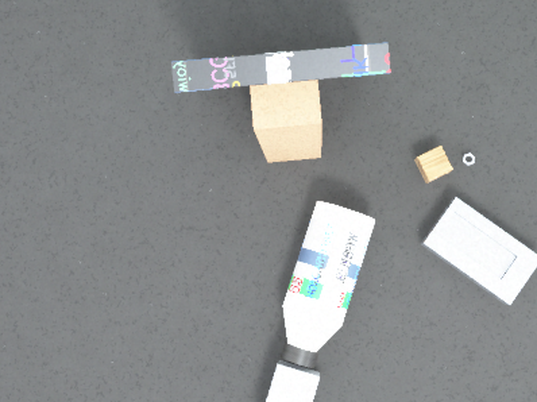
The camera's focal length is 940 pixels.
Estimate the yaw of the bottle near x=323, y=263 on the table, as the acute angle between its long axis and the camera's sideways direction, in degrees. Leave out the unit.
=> 72
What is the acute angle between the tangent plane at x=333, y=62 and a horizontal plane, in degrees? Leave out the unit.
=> 13
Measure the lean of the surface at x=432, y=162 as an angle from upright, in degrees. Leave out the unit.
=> 90
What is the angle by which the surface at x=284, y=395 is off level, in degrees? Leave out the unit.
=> 0
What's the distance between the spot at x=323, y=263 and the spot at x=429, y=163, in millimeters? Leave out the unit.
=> 128
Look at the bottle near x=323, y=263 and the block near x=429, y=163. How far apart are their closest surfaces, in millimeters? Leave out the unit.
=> 58
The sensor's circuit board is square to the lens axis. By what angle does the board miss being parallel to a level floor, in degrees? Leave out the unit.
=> 6
